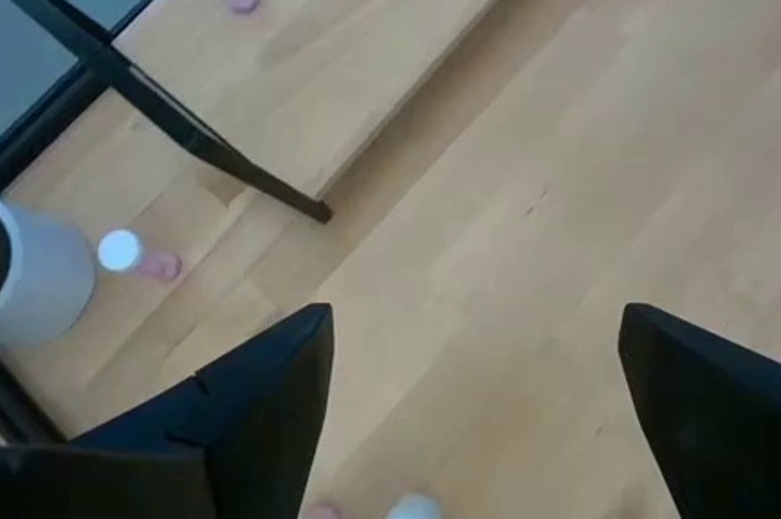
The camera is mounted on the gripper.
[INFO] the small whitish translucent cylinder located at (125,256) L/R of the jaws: left
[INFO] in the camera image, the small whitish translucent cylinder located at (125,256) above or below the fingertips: above
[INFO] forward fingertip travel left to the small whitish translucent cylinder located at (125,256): 24.2 centimeters
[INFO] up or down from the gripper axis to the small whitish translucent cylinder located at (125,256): down
